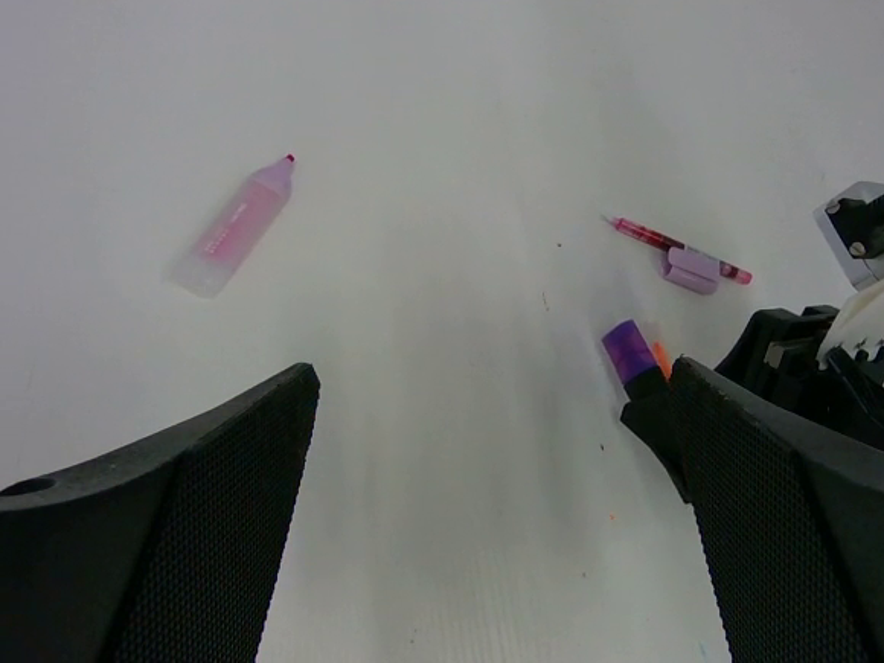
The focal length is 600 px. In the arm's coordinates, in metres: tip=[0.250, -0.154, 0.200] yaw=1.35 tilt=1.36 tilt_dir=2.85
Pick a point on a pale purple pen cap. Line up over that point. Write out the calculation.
Pale purple pen cap: pixel (625, 343)
Spot straight below the gripper: (378, 493)
Offset right in the image ~ 0.140 m
Offset up in the image ~ 0.091 m
Image right, in the arm's axes = (cos(yaw), sin(yaw)) = (cos(1.35), sin(1.35)) = (0.219, 0.976)
Image up, in the arm's axes = (-sin(yaw), cos(yaw)) = (-0.976, 0.219)
Move = offset right * image right + offset up * image up = 0.140 * (0.219, 0.976) + 0.091 * (-0.976, 0.219) = (-0.058, 0.157) m
Target = tip + move = (0.250, -0.154) + (-0.058, 0.157) = (0.192, 0.003) m
Length of the move = sqrt((-0.058)**2 + 0.157**2) = 0.167 m
Lined up to begin with (within 0.02 m)? 0.167 >= 0.02, so no
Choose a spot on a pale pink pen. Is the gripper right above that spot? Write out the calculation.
Pale pink pen: pixel (229, 240)
Spot straight below the gripper: (378, 493)
Offset right in the image ~ -0.095 m
Offset up in the image ~ 0.130 m
Image right, in the arm's axes = (cos(yaw), sin(yaw)) = (cos(1.35), sin(1.35)) = (0.219, 0.976)
Image up, in the arm's axes = (-sin(yaw), cos(yaw)) = (-0.976, 0.219)
Move = offset right * image right + offset up * image up = -0.095 * (0.219, 0.976) + 0.130 * (-0.976, 0.219) = (-0.148, -0.064) m
Target = tip + move = (0.250, -0.154) + (-0.148, -0.064) = (0.102, -0.218) m
Length of the move = sqrt((-0.148)**2 + (-0.064)**2) = 0.161 m
Lined up (within 0.02 m)? 0.161 >= 0.02, so no
